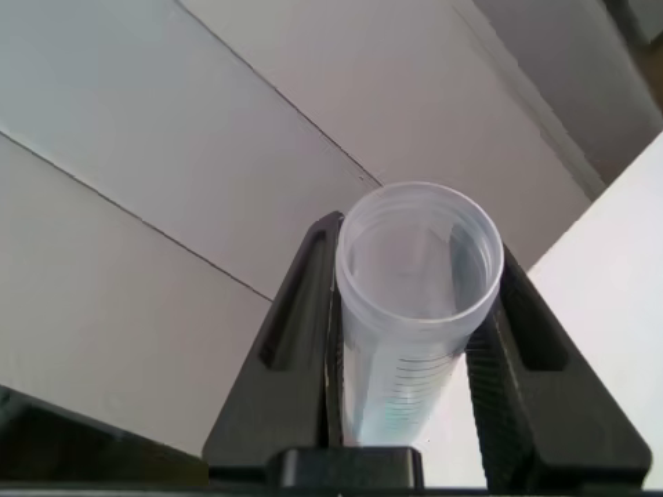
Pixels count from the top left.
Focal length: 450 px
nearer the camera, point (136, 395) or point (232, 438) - Point (232, 438)
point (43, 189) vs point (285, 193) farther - Point (285, 193)
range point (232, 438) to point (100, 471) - 135.6 inches
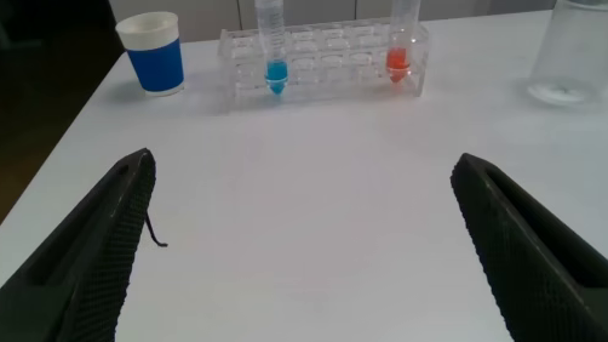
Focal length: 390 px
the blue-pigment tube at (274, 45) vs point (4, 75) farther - Point (4, 75)
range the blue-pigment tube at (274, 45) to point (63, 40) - 118.7 inches
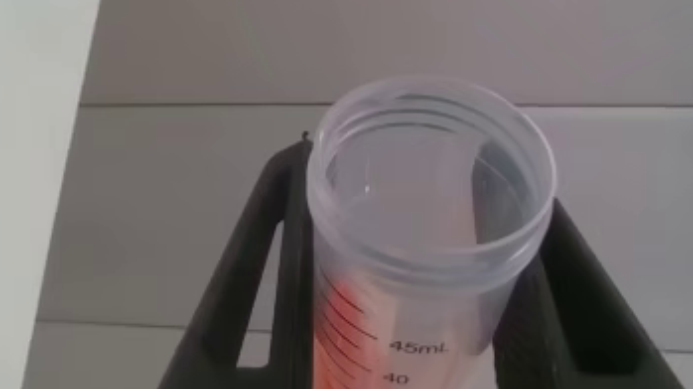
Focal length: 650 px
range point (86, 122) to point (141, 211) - 8.3 inches
